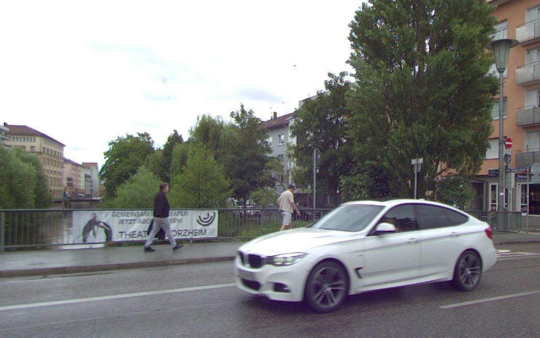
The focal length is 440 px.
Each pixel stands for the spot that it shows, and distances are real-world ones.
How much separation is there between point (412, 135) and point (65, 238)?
58.1 feet

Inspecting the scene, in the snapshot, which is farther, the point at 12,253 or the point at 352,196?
the point at 352,196

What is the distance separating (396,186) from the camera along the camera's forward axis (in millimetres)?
26485

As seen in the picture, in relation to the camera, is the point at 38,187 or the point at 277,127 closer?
the point at 277,127

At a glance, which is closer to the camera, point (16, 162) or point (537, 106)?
point (537, 106)

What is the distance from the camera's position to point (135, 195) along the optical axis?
4675cm

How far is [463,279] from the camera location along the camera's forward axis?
7650mm

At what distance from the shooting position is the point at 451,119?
24676 mm

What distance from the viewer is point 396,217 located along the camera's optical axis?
6.68 m

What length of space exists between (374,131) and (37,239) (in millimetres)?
19413

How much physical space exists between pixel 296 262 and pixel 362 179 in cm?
2115

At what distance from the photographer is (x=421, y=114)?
24.3 m

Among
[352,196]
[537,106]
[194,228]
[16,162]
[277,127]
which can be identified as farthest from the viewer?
[16,162]

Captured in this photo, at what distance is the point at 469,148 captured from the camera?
23.5m

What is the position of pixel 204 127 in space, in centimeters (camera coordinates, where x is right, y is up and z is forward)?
(-782, 482, 5418)

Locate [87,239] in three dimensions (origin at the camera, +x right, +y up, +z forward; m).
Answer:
(-4.79, -1.80, 11.76)

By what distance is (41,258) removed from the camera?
9733 millimetres

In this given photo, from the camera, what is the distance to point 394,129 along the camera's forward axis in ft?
80.4

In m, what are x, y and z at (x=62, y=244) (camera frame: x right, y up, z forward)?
(-5.30, -1.88, 11.49)

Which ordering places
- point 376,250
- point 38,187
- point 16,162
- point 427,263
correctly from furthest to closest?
point 38,187
point 16,162
point 427,263
point 376,250

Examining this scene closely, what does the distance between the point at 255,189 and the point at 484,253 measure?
3361 centimetres

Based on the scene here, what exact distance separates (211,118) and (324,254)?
48.4m

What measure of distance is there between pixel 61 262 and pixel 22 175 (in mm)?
65241
